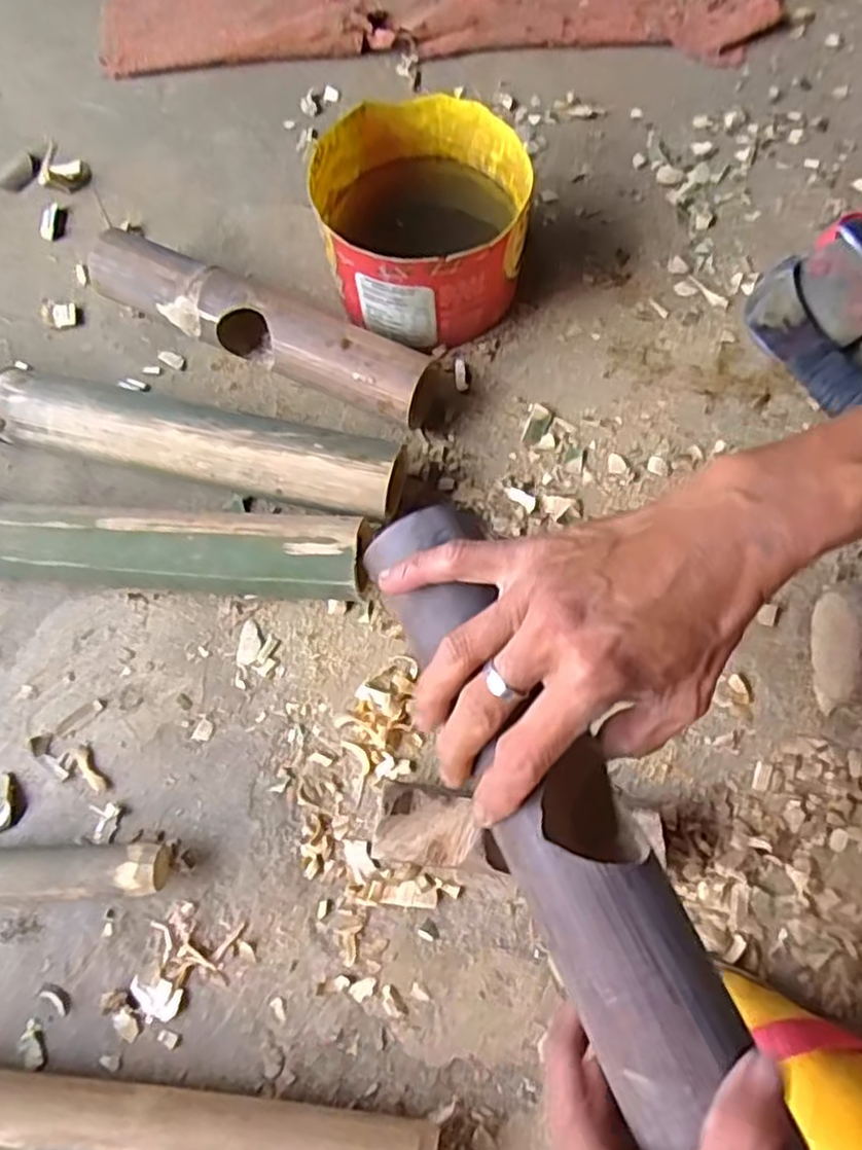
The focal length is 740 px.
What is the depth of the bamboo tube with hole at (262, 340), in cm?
55.7
